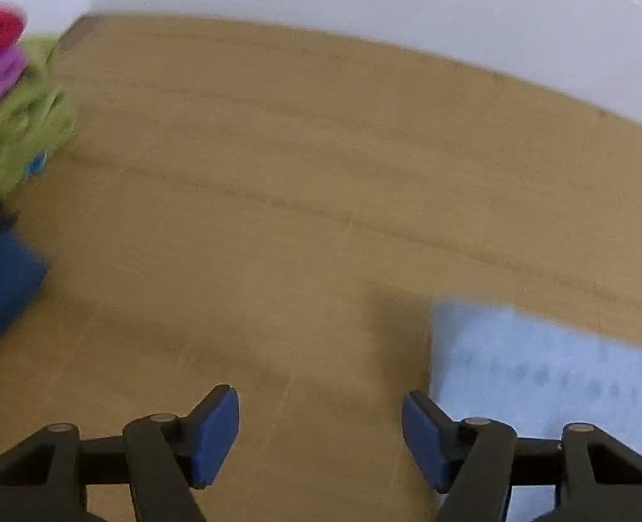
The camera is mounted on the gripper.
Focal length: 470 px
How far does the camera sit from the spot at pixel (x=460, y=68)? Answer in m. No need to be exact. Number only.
0.48

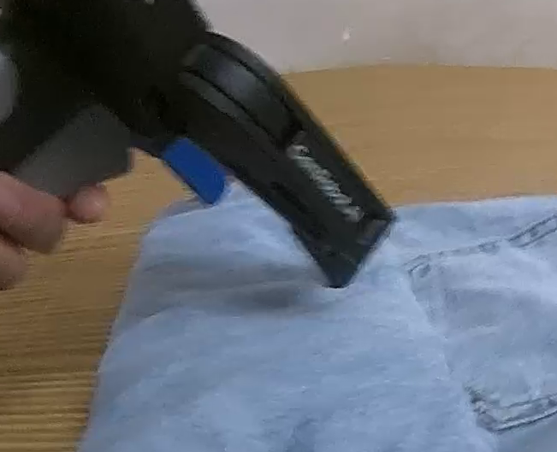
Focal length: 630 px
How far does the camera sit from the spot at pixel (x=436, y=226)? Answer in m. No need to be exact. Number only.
0.29

